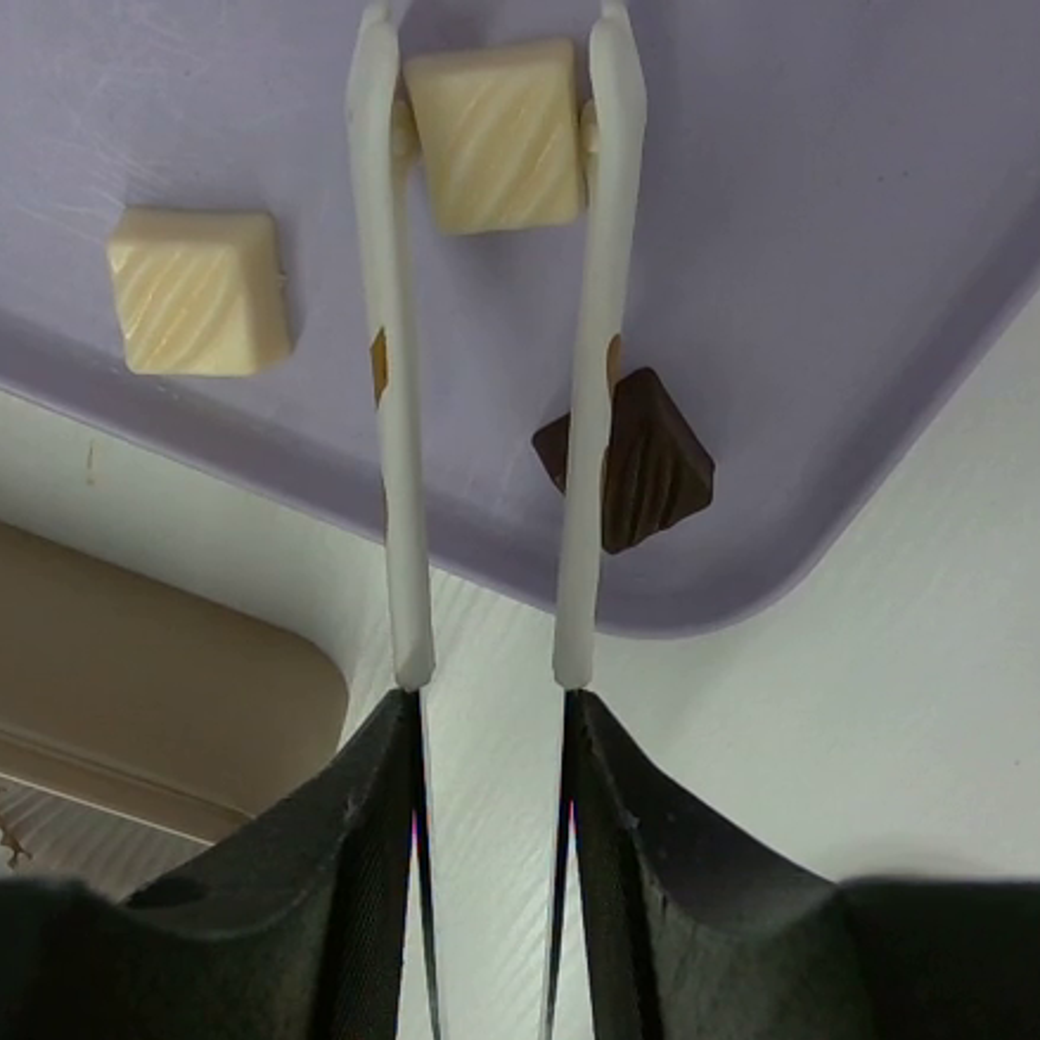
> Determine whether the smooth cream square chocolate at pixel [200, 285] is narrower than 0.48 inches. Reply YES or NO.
NO
